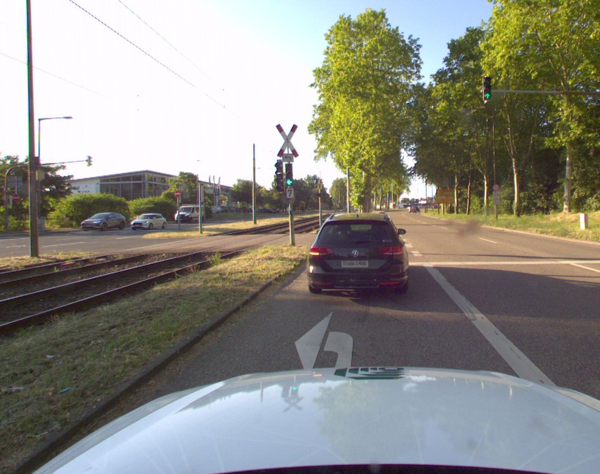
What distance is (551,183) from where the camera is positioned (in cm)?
4579

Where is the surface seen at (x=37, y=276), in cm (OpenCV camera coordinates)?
(-706, 101, 1313)

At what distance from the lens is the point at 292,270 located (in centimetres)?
1040

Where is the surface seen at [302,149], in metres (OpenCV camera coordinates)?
(0.19, -3.19, 15.67)

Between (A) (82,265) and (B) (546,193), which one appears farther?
(B) (546,193)

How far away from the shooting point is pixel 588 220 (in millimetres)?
19270

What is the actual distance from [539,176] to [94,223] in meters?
47.2

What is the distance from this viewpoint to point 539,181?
46170 millimetres

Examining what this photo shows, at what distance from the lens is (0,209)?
42773 mm

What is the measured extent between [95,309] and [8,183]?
37.1 meters

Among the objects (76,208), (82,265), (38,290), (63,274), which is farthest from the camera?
(76,208)

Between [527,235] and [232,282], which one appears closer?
[232,282]

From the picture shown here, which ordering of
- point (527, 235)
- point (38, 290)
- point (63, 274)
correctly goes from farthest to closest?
point (527, 235) > point (63, 274) > point (38, 290)

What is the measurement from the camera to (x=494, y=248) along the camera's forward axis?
1463 centimetres

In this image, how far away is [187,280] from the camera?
9.12 metres

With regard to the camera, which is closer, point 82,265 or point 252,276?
point 252,276

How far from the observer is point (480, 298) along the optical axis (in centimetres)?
684

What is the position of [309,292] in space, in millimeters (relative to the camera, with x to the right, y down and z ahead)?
(217, 872, 6974)

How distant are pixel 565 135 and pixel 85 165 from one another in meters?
36.8

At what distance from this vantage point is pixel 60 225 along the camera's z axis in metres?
46.6

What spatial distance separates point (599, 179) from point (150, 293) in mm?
41768

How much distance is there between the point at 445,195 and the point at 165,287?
61675 mm

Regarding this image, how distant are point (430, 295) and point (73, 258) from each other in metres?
13.8
